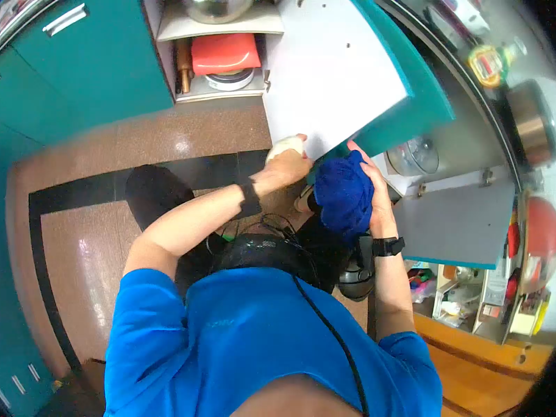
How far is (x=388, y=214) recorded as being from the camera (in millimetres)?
364

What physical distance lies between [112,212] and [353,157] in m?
1.010

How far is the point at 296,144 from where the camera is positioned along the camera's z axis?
398 mm

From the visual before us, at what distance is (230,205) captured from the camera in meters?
0.314

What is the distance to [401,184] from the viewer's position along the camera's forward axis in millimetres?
1063

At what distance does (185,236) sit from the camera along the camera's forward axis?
277 mm

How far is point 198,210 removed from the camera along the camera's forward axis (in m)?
0.283

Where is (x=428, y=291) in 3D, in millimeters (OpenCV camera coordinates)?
(964, 521, 1033)

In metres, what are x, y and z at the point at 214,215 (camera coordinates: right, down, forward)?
(-0.092, 0.010, 0.300)

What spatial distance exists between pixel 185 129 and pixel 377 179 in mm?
896

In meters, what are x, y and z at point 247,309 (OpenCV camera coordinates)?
(-0.034, 0.122, 0.235)

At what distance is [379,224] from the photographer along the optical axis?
0.379 metres

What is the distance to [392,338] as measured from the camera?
0.235 metres

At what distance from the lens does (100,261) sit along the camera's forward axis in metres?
0.767
